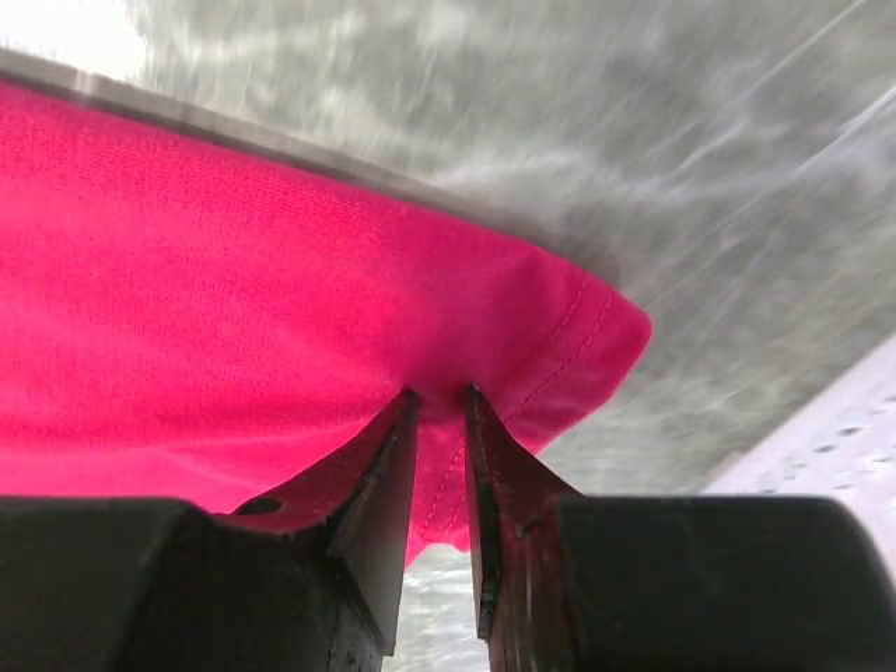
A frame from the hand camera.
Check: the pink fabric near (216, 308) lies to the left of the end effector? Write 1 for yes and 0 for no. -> 1
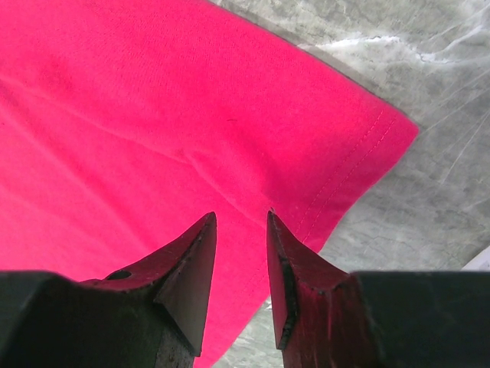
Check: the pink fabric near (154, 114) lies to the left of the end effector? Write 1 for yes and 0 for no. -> 1
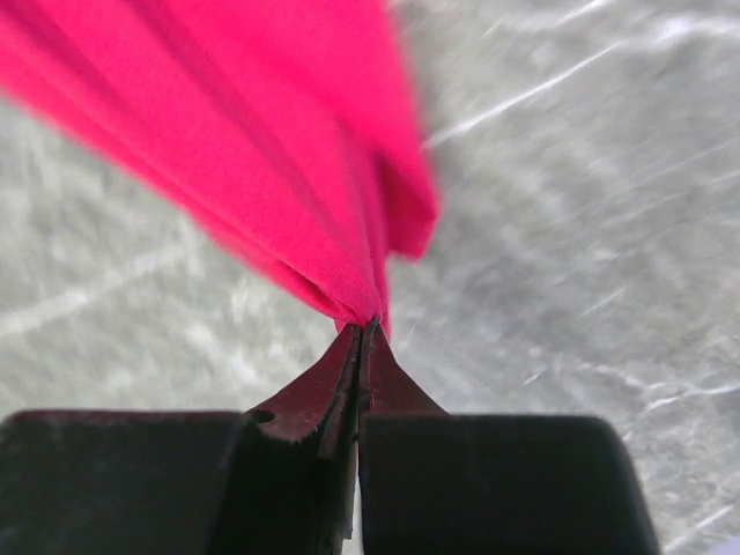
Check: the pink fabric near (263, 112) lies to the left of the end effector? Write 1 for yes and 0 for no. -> 1
